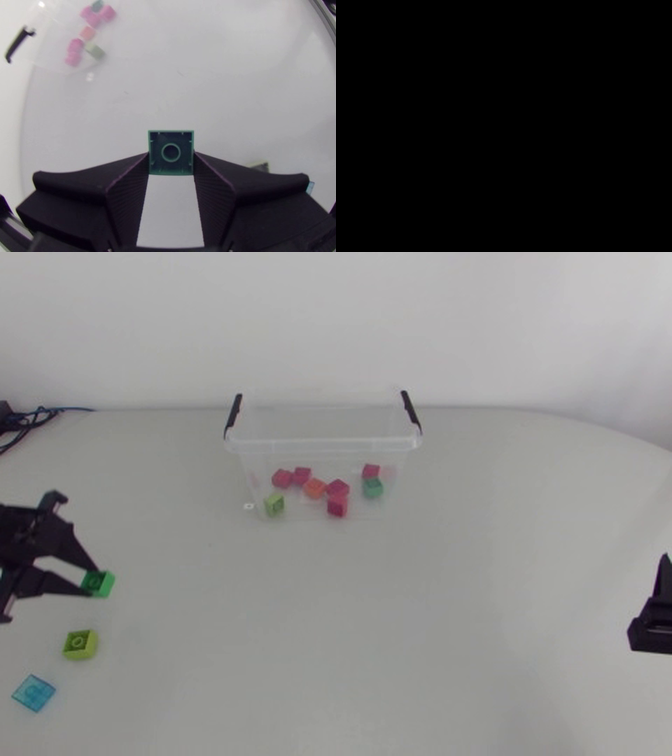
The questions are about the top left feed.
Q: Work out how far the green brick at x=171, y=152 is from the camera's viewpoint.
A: 10.9 cm.
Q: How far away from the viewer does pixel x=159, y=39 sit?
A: 24.9 cm.
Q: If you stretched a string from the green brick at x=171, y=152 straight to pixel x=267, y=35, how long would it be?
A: 24.0 cm.
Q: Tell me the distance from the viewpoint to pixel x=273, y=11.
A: 18.7 cm.
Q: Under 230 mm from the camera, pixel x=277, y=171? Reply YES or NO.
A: YES.
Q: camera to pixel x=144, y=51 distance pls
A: 25.5 cm.
